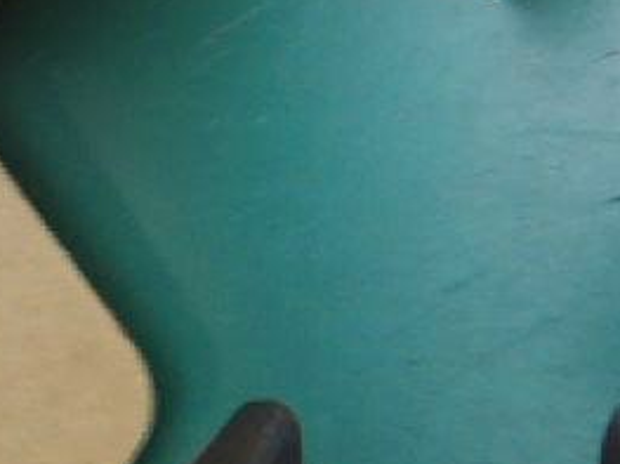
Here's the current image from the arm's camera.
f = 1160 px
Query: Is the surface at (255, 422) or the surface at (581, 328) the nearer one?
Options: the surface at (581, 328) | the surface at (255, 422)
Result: the surface at (255, 422)
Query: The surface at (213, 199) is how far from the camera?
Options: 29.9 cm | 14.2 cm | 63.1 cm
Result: 29.9 cm
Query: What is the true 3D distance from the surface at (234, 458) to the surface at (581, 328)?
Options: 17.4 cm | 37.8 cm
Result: 17.4 cm
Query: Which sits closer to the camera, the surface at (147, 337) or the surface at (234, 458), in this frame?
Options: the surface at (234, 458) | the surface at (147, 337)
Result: the surface at (234, 458)
